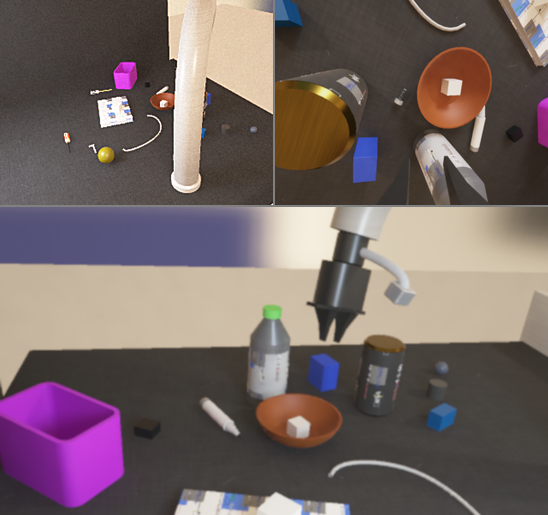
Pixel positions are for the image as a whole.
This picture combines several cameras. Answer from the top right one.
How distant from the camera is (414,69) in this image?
21.0cm

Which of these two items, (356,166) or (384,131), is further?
(384,131)

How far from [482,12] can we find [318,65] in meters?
0.26

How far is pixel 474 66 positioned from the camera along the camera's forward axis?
0.21 m

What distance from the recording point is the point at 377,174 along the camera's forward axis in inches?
10.08

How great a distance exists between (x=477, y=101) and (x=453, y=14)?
14.5 cm

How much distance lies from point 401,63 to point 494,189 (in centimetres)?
43.4

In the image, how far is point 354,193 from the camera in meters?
0.26

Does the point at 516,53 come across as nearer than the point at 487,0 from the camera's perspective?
No

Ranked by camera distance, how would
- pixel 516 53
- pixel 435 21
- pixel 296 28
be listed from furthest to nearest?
pixel 516 53 > pixel 435 21 > pixel 296 28

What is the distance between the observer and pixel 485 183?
350mm

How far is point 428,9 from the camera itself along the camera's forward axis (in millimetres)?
188

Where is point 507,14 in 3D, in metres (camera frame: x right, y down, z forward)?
(0.163, -0.148, 0.218)

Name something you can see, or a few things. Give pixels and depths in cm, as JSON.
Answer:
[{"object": "can", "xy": [317, 118], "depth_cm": 8.2}, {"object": "bottle", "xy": [432, 165], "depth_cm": 18.0}, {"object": "bolt", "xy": [400, 98], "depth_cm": 20.9}, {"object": "bowl", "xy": [471, 88], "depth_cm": 23.2}, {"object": "marker", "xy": [477, 131], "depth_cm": 26.5}, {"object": "block", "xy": [451, 86], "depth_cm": 20.5}]

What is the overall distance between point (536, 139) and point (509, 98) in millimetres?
177

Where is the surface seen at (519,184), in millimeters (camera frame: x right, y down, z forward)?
(328, 250, 392)

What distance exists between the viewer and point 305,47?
167 millimetres

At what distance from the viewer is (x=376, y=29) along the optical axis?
180 millimetres
